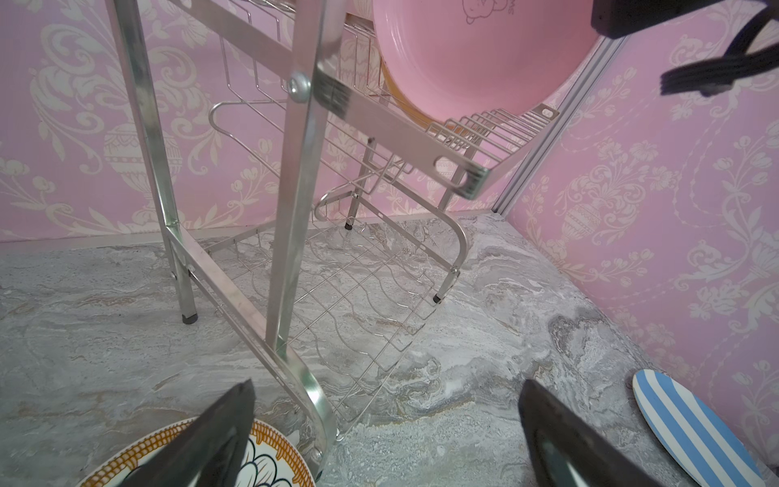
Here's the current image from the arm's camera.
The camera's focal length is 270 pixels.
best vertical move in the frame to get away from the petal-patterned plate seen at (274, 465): up
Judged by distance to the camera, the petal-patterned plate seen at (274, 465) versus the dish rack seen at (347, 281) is closer.
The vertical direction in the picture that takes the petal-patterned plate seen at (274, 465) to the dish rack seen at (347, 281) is up.
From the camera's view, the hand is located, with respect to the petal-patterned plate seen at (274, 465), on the right.
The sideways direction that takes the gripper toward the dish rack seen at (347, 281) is left.
